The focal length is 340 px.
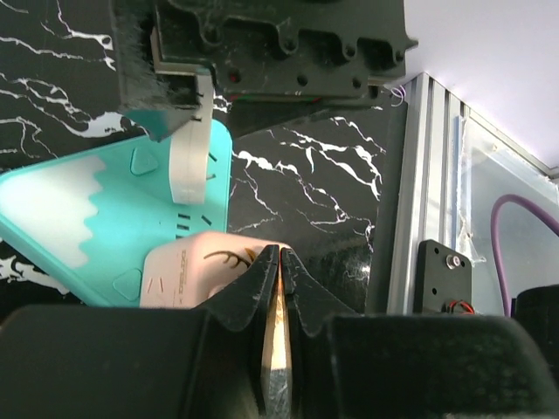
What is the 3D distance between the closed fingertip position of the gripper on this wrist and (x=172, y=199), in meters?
0.067

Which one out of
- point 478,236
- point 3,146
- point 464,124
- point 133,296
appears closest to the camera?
point 133,296

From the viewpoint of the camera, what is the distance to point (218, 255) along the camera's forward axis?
13.8 centimetres

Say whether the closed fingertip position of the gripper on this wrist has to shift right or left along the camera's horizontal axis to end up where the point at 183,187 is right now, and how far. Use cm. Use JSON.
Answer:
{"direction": "left", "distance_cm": 4.4}

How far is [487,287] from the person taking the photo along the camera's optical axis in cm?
36.8

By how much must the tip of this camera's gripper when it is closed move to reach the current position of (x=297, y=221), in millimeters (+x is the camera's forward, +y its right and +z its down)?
(125, 15, -12)

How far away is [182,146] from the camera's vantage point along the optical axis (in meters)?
0.147

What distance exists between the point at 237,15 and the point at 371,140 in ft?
0.919

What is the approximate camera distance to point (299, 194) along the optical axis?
0.281 m

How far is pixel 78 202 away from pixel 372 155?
0.260 meters

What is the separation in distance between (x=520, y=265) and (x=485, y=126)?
185 millimetres

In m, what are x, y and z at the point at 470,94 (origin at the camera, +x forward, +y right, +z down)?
(0.432, 0.243, -0.151)

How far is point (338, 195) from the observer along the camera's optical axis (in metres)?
0.301

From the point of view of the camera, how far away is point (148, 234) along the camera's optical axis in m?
0.178

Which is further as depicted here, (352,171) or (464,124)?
(464,124)

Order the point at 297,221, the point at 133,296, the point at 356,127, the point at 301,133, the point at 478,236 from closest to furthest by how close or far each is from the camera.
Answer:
1. the point at 133,296
2. the point at 297,221
3. the point at 301,133
4. the point at 356,127
5. the point at 478,236

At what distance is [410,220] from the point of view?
34.0 cm

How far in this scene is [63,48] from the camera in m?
0.219

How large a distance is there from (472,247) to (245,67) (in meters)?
0.369

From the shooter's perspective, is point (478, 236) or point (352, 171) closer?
point (352, 171)

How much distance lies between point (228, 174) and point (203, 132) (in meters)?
0.071

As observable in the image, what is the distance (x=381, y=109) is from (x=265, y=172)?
166 mm

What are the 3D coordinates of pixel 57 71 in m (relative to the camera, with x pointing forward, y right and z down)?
(0.214, -0.142, -0.090)

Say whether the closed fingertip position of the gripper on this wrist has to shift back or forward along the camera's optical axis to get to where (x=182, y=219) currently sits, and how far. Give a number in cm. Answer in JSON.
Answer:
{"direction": "forward", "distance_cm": 4.3}

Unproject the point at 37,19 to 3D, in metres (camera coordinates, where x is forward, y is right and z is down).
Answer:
(0.216, -0.156, -0.124)

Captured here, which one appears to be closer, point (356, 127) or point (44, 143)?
point (44, 143)

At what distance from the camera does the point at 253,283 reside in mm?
100
